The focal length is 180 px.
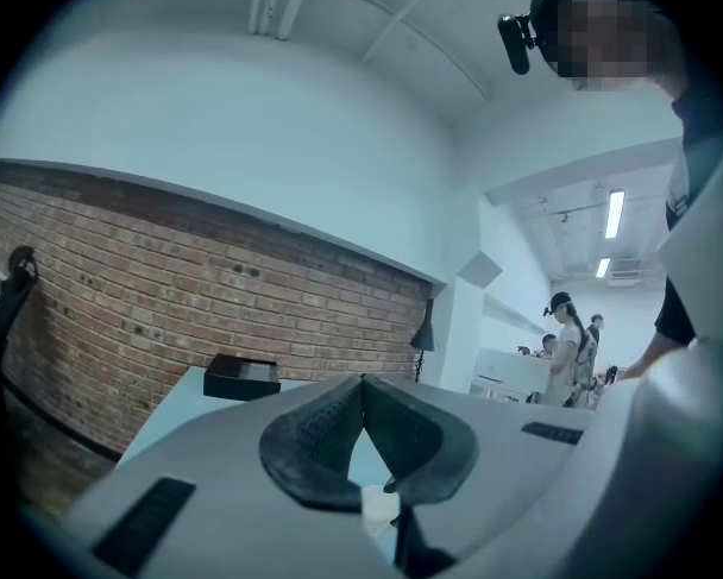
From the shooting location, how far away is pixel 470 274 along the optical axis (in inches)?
43.18

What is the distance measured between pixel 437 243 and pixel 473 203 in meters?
0.402

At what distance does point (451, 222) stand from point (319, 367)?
1.239 metres

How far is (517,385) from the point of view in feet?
3.389

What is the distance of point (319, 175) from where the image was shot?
0.698 meters

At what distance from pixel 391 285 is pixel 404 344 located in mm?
379

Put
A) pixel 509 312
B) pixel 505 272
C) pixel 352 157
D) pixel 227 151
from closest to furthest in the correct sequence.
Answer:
pixel 227 151, pixel 352 157, pixel 505 272, pixel 509 312

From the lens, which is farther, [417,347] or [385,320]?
[385,320]

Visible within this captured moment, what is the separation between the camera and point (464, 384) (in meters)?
1.101

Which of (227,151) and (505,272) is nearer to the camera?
(227,151)

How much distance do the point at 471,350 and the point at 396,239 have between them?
0.952m

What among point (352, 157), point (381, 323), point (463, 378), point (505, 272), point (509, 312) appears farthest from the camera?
point (509, 312)

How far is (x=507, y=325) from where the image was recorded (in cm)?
199.3

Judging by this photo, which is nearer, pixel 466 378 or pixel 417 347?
pixel 417 347

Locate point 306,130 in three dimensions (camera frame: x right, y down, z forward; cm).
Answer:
(-26.0, -75.3, 66.2)

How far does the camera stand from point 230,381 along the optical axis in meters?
0.457

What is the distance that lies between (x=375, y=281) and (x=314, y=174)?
61.3 cm

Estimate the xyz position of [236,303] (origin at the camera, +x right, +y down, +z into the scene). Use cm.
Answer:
(-51.7, 6.0, 65.4)

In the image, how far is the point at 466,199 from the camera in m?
1.079

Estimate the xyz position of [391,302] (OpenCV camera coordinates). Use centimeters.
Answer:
(17.8, 7.7, 104.6)

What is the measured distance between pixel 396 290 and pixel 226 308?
0.878 metres

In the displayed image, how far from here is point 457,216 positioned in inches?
44.14

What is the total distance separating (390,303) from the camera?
3.413 feet
